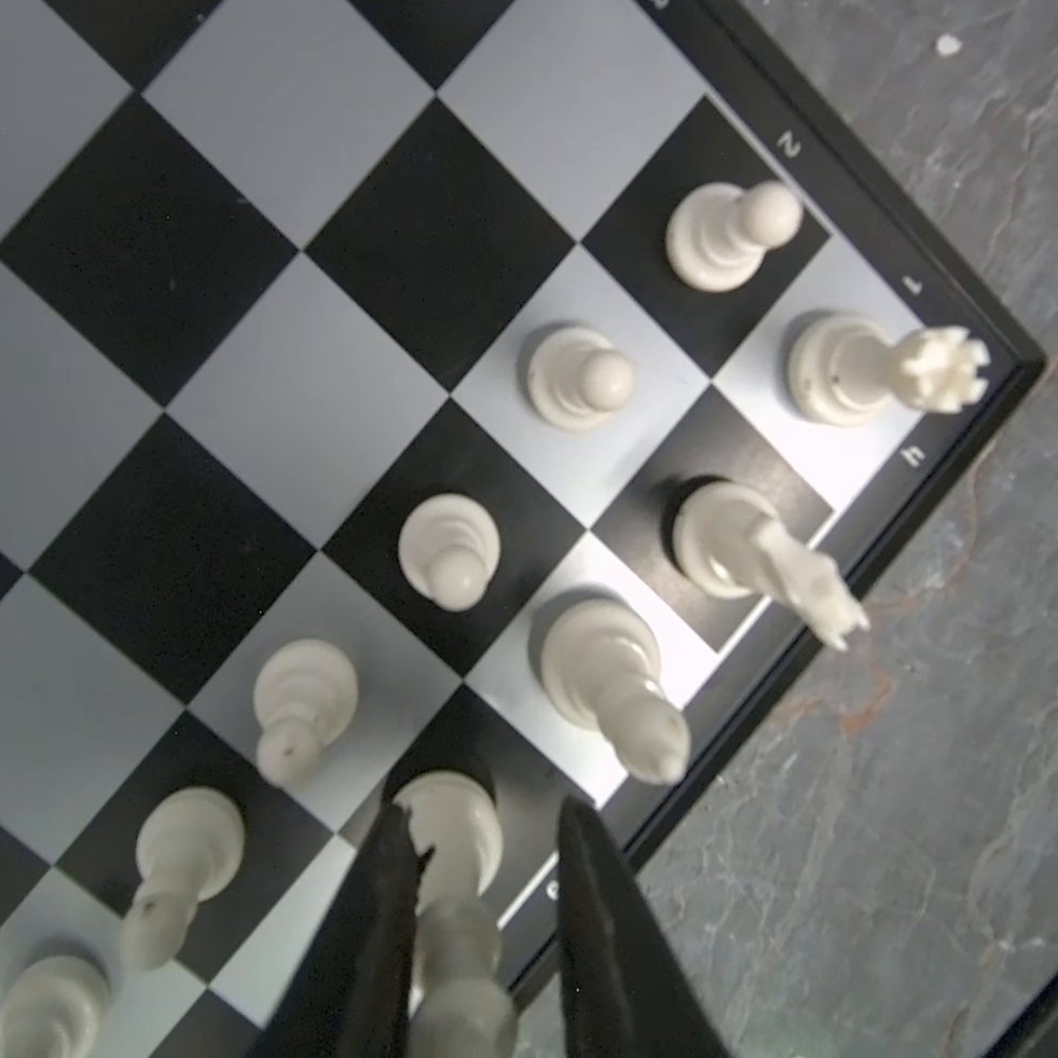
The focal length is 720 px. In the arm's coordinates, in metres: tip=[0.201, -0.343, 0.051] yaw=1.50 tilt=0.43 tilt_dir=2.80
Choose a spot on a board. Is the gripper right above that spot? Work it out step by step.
Board: at (69, 143)
Going straight down, the gripper lands at: (464, 739)
Error right in the image ≈ -0.058 m
Error up in the image ≈ 0.089 m
Image right, in the arm's axes = (cos(yaw), sin(yaw)) = (cos(1.50), sin(1.50)) = (0.071, 0.997)
Image up, in the arm's axes = (-sin(yaw), cos(yaw)) = (-0.997, 0.071)
Move = error right × image right + error up × image up = -0.058 × (0.071, 0.997) + 0.089 × (-0.997, 0.071) = (-0.093, -0.052) m
New position = tip + move = (0.201, -0.343) + (-0.093, -0.052) = (0.108, -0.395) m
Length of the move = √((-0.093)² + (-0.052)²) = 0.107 m
Lined up (within 0.02 m)? 0.107 ≥ 0.02, so no
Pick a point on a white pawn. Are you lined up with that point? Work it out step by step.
White pawn: at (730, 224)
Going straight down, the gripper lands at: (464, 739)
Error right in the image ≈ 0.038 m
Error up in the image ≈ 0.077 m
Image right, in the arm's axes = (cos(yaw), sin(yaw)) = (cos(1.50), sin(1.50)) = (0.071, 0.997)
Image up, in the arm's axes = (-sin(yaw), cos(yaw)) = (-0.997, 0.071)
Move = error right × image right + error up × image up = 0.038 × (0.071, 0.997) + 0.077 × (-0.997, 0.071) = (-0.074, 0.043) m
New position = tip + move = (0.201, -0.343) + (-0.074, 0.043) = (0.127, -0.300) m
Length of the move = √((-0.074)² + 0.043²) = 0.086 m
Lined up (within 0.02 m)? 0.086 ≥ 0.02, so no
